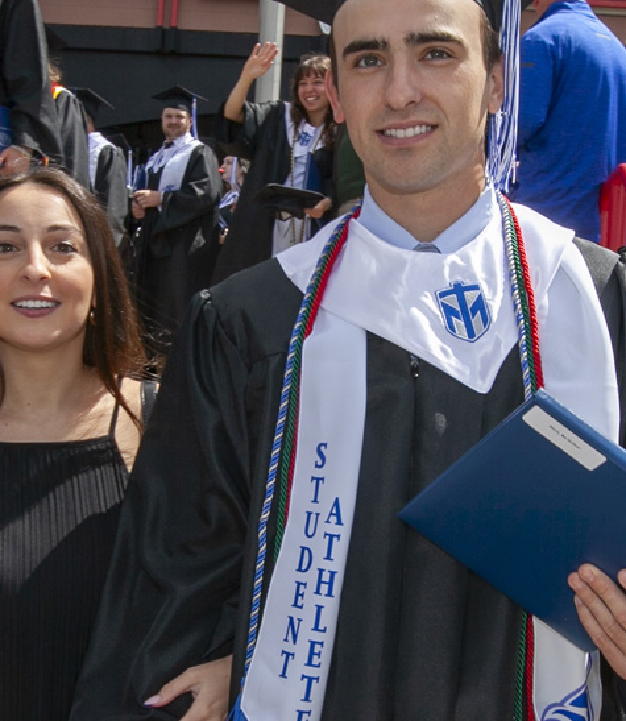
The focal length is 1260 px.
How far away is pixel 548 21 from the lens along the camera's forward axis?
449 centimetres

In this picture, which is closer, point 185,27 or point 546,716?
point 546,716

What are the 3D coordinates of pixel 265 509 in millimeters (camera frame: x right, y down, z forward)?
(-64, 200, 1684)

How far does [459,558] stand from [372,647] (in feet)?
0.57

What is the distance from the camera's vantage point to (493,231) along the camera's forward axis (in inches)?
71.0

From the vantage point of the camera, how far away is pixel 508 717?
1585 millimetres

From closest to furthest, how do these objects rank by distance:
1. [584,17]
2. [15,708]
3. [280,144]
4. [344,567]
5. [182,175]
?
[344,567]
[15,708]
[584,17]
[280,144]
[182,175]

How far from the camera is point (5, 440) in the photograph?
2118 millimetres

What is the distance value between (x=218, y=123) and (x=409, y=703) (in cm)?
512

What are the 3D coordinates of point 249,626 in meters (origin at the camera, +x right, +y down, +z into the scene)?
(-0.08, 0.35, 1.66)

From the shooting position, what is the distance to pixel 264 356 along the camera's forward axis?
1.80m

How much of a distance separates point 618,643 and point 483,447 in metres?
0.30

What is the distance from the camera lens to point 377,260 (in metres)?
1.78

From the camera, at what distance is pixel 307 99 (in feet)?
20.2

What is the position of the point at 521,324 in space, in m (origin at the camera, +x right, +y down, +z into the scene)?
(0.28, -0.05, 1.70)

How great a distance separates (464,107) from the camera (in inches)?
72.0

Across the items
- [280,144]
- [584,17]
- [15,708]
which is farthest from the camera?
[280,144]

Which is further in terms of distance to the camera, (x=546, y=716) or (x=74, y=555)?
(x=74, y=555)

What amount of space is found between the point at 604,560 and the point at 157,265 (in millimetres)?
6884

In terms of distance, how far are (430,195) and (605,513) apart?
0.64m

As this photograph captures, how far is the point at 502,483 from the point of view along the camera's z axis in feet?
4.67

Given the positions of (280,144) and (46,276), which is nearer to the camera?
(46,276)

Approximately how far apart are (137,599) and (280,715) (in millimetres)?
323
